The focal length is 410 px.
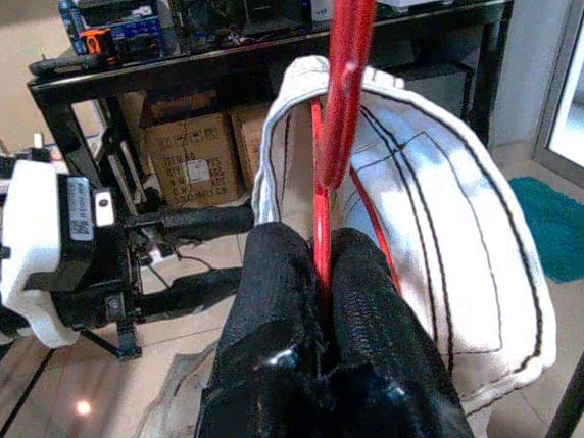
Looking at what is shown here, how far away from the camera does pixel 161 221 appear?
231mm

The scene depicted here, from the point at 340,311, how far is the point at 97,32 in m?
1.167

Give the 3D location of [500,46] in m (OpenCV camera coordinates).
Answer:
(0.577, -0.478, 1.137)

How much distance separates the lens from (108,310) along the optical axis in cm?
20.6

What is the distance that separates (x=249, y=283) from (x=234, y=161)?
138.8 centimetres

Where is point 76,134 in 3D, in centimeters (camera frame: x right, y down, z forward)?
(-55.7, -21.8, 103.6)

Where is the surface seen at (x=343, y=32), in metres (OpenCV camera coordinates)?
(0.008, -0.028, 0.061)

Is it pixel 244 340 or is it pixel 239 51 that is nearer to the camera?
pixel 244 340

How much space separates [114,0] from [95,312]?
1.131m

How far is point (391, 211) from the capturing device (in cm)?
14.6

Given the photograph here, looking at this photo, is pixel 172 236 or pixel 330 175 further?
pixel 172 236

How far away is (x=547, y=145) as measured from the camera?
54.83 inches

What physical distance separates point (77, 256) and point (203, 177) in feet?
4.208

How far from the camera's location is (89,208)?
181 millimetres

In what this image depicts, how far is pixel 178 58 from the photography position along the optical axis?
1012mm

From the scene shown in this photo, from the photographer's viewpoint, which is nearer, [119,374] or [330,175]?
[330,175]

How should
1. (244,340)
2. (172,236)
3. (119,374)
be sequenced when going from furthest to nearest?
(119,374), (172,236), (244,340)

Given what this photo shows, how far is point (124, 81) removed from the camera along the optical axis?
100.0 centimetres

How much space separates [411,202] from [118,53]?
1.137 m

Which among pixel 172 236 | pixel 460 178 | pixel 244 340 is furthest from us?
pixel 172 236

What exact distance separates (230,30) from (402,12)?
451 millimetres

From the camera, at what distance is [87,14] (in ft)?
3.479

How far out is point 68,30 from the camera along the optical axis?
1060 millimetres
